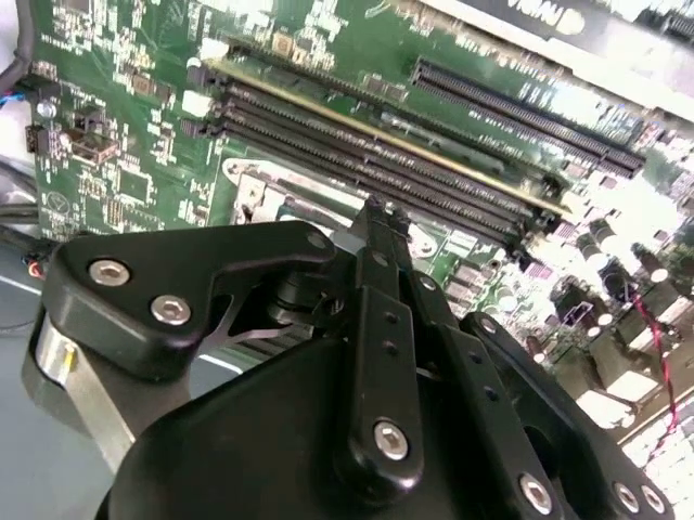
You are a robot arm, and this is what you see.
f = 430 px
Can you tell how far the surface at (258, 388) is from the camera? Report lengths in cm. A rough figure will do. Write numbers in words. Seven centimetres
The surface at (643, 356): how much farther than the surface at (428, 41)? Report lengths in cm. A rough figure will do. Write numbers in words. Four centimetres
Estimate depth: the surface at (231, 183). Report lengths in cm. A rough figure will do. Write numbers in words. Twenty centimetres
